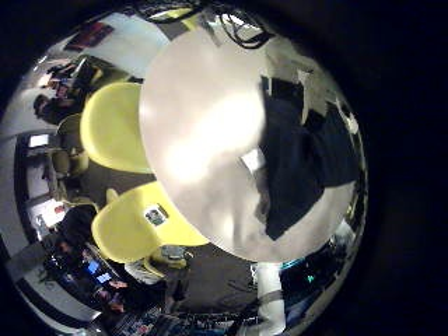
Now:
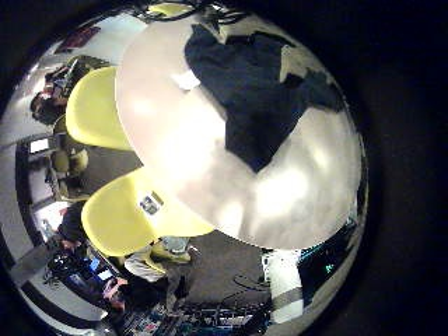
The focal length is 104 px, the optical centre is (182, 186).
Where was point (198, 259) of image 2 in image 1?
[193, 265]
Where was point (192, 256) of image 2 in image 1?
[188, 262]
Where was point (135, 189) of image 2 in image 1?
[143, 202]
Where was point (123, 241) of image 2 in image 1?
[130, 250]
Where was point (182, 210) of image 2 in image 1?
[186, 223]
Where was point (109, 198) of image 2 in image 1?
[119, 210]
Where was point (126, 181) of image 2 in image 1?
[136, 194]
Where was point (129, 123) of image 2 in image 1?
[158, 166]
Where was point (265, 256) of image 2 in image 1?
[253, 265]
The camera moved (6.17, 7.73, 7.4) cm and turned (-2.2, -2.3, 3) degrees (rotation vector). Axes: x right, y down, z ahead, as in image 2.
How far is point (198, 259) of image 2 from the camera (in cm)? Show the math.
In image 1: (193, 265)
Lens distortion: too large to triangulate
Depth ≈ 128.5 cm
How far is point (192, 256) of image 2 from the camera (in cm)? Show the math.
In image 1: (188, 262)
Lens distortion: too large to triangulate
Depth ≈ 130.7 cm
